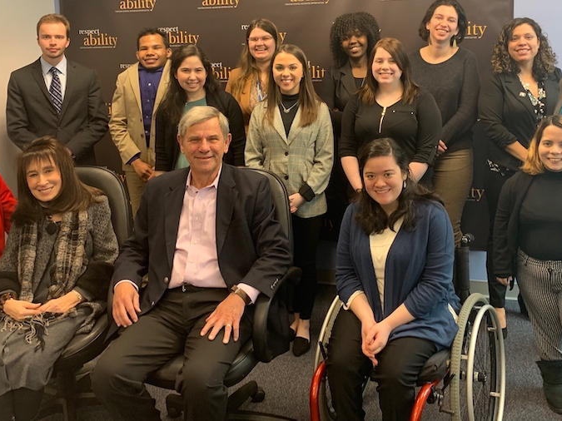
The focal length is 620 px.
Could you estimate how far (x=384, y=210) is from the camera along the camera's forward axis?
2.20 meters

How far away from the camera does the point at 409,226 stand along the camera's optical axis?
214 centimetres

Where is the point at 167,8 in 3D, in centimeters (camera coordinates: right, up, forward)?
(-75, 134, 413)

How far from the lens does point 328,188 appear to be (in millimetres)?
3633

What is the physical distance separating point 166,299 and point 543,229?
1.51 metres

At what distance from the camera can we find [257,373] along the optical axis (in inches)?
117

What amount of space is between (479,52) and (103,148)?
2.57m

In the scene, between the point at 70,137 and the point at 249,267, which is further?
the point at 70,137

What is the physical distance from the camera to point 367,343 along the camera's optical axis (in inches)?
81.0

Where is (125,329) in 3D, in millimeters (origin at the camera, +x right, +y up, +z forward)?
(-556, -424, 2218)

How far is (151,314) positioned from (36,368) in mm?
422

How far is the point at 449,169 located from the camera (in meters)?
3.26

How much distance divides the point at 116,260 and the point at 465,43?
2405 millimetres

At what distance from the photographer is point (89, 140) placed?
3460mm

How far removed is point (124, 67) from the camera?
4259mm

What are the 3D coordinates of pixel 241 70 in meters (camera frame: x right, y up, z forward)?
(-0.22, 0.76, 3.35)

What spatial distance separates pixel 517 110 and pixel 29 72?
8.65 feet

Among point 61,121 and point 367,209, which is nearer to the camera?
point 367,209

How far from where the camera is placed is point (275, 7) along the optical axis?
3.92m

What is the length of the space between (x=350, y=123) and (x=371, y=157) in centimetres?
92

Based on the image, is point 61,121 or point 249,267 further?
point 61,121
